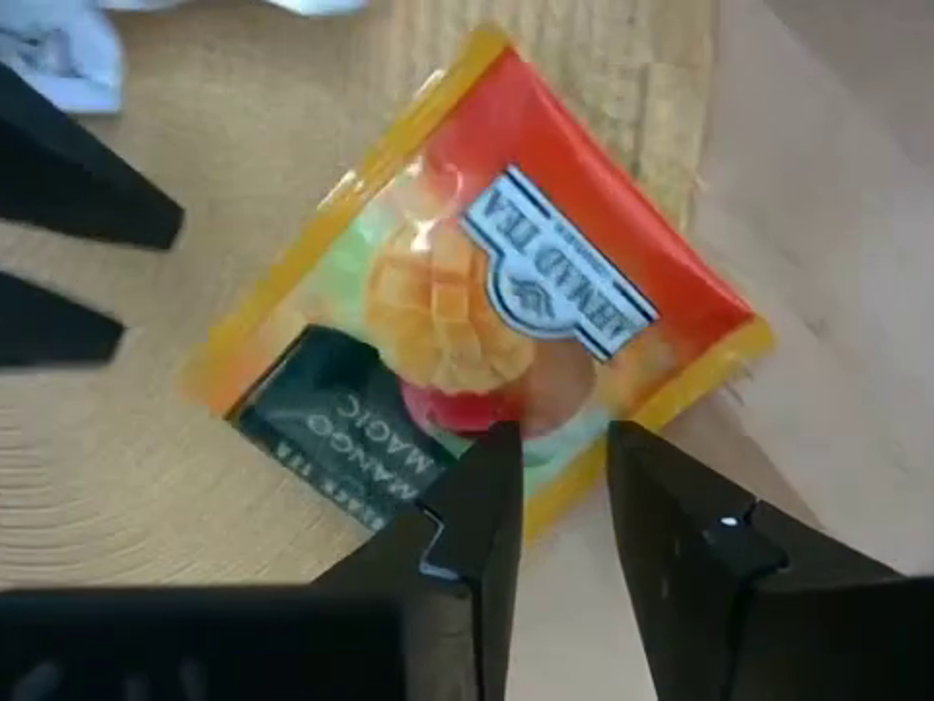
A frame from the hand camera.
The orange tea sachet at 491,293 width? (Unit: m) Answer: Roughly 0.074 meters.
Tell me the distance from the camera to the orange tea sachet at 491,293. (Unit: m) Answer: It's about 0.099 meters away.
